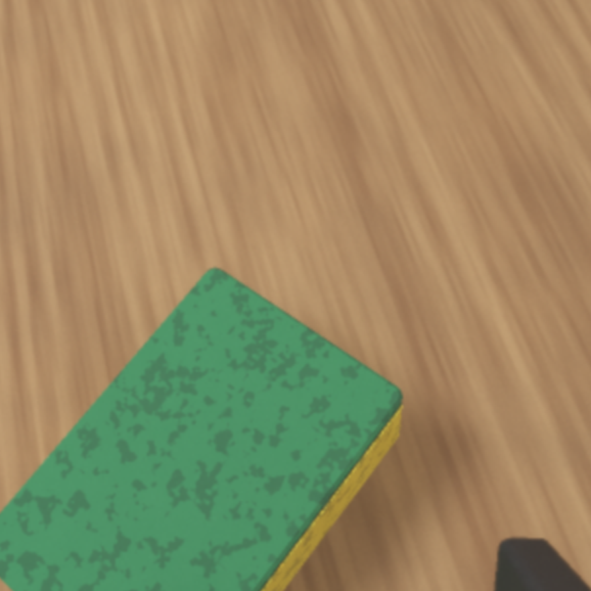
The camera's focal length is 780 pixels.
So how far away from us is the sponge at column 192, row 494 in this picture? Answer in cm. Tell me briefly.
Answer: Depth: 19.3 centimetres.
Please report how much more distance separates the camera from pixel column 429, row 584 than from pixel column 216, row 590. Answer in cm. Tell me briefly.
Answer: Approximately 3.2 centimetres.
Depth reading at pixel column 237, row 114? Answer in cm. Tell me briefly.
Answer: About 29.0 centimetres from the camera.
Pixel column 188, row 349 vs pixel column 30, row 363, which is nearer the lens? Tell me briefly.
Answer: Pixel column 188, row 349 is closer.
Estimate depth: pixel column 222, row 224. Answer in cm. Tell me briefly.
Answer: Maybe 27.0 centimetres.
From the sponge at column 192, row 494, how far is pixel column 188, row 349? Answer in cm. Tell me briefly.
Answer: ~4.0 centimetres
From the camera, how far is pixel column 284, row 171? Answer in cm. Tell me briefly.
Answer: That's 27.7 centimetres.
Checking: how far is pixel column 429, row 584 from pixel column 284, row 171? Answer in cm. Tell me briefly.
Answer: approx 14.3 centimetres
